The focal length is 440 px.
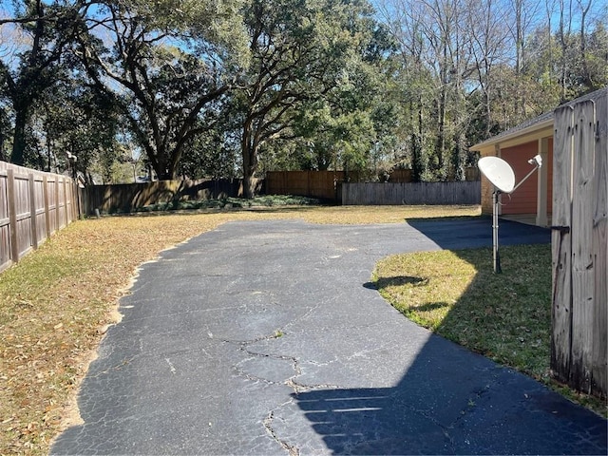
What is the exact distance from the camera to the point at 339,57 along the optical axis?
63.6 feet

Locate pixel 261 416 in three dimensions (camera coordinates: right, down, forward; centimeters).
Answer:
(-25, 113, 262)

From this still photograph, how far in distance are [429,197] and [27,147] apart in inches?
939

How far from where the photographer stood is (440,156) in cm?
2716

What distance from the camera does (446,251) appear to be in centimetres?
828

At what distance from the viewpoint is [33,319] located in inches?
183

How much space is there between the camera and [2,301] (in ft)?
17.1

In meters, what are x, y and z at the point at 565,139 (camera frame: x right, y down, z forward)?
(1.67, -0.57, 2.78)

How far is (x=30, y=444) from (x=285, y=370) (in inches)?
63.6

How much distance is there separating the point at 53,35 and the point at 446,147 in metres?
22.9

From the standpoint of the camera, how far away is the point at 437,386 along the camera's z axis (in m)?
2.96

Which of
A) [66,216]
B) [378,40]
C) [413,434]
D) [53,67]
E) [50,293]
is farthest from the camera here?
[378,40]

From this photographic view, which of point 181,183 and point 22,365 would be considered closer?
point 22,365

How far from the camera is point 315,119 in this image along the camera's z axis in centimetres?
2072

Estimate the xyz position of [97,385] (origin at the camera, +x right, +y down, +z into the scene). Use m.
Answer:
(-1.49, 1.14, 3.16)

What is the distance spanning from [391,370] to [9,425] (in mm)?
2482

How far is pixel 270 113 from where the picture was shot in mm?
29062

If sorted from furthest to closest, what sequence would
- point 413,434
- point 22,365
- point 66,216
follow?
point 66,216, point 22,365, point 413,434

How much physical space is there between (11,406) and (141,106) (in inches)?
967

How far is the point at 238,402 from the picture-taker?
2.80 m

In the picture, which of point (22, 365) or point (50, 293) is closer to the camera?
point (22, 365)

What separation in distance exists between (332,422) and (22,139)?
2245 centimetres

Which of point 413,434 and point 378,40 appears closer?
point 413,434
